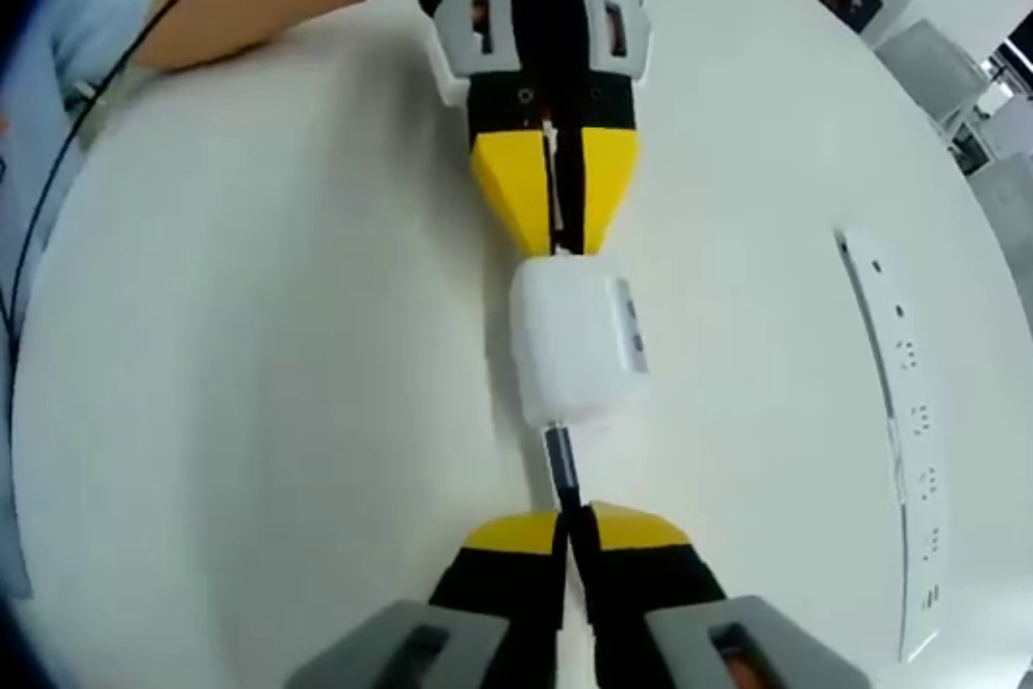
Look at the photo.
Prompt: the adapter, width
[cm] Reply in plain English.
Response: 3.8 centimetres

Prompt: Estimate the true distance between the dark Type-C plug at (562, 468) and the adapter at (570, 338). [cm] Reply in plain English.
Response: approx 4.0 centimetres

